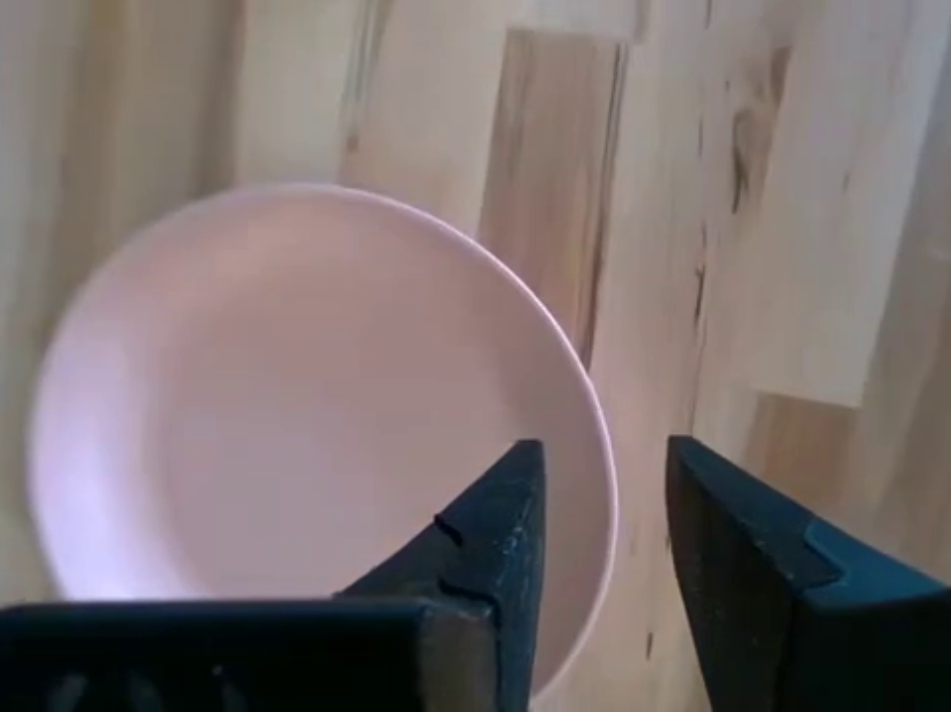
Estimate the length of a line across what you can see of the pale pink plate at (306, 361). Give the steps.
Physical size: about 19.8 cm
Edge pixels: (46, 361), (613, 473)
Size in pixels = sqrt((613 - 46)^2 + (473 - 361)^2) = 578 px
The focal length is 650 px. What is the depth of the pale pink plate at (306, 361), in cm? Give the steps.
Depth = focal length * physical size / size in pixels = 650 * 19.8 / 578 = 22.3 cm
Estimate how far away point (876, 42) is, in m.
0.193
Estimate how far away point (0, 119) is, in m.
0.228
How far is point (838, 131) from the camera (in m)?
0.197
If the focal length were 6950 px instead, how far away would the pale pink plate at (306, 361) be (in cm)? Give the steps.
Depth = focal length * physical size / size in pixels = 6950 * 19.8 / 578 = 238.1 cm
